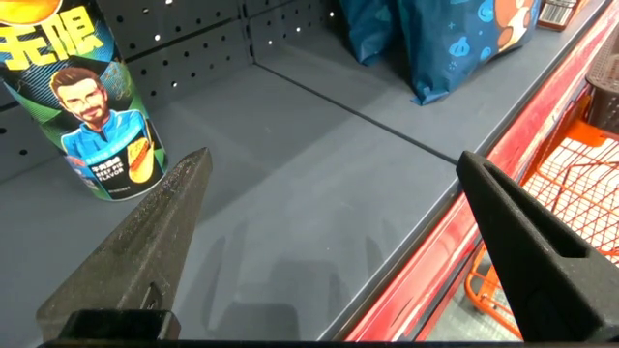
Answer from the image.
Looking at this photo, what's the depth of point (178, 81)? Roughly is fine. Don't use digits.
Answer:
fifteen inches
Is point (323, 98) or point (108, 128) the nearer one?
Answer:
point (108, 128)
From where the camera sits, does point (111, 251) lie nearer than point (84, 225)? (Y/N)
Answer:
Y
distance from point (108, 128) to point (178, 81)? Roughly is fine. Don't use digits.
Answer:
six inches
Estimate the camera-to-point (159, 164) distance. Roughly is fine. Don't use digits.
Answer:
eleven inches
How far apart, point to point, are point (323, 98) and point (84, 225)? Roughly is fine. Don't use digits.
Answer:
ten inches
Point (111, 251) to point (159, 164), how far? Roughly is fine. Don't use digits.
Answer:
nine inches
